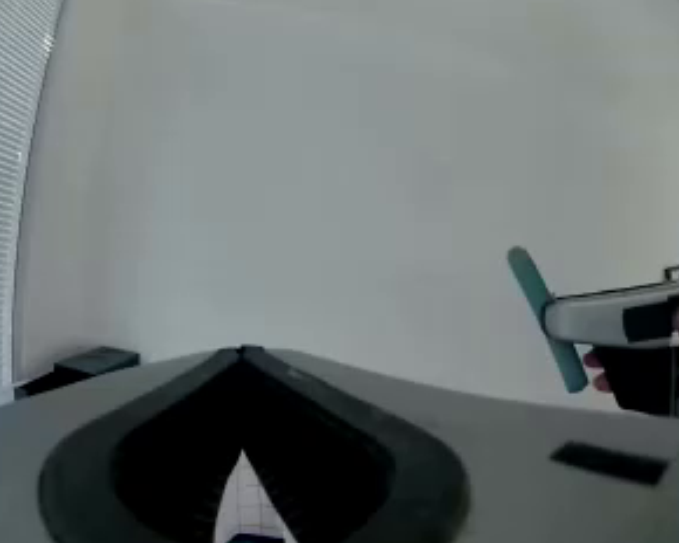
Out of the surface at (312, 328) and the knife at (542, 307), which one is the farther away? -> The surface at (312, 328).
Tell me the distance from the viewpoint to the surface at (289, 127). -> 101.3 cm.
Please tell me the depth of the surface at (165, 108) as seen from the camera. -> 100.1 cm.
Need the farther of the surface at (160, 1) and the surface at (15, 214) from the camera. -> The surface at (160, 1).
Could you check if the surface at (352, 31) is closer to the camera than 60 cm? Write 1 for yes and 0 for no. -> 0
